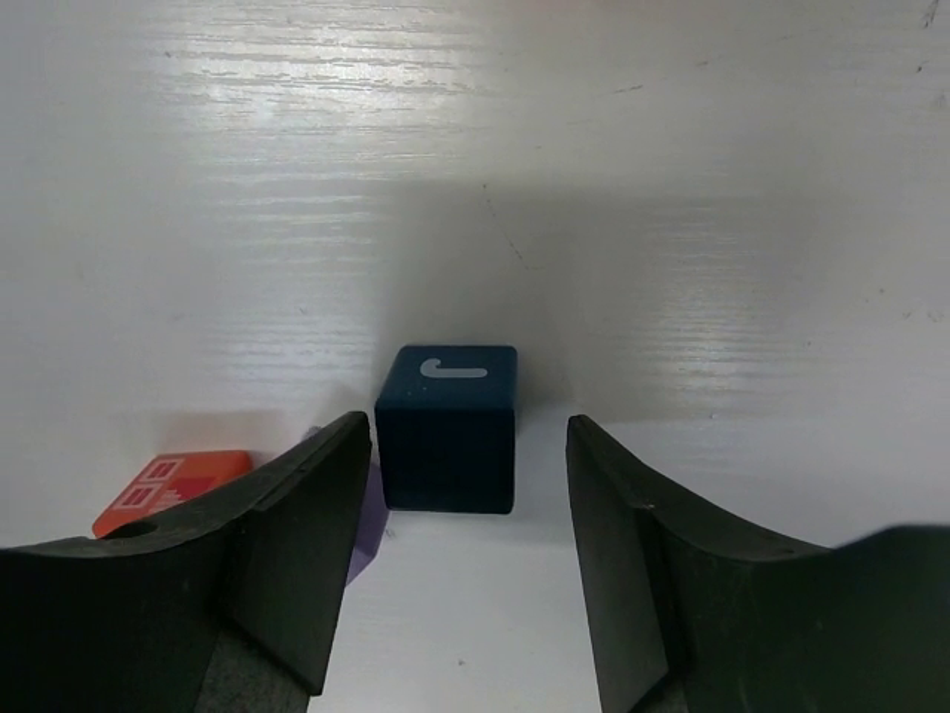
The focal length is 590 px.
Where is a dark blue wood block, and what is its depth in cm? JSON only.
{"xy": [447, 400], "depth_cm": 12.2}
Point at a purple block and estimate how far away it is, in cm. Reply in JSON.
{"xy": [367, 542], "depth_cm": 15.3}
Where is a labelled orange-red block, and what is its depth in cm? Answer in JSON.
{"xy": [172, 479], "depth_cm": 15.7}
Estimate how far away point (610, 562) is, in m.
0.094
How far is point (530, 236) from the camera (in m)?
0.133
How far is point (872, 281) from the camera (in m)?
0.133
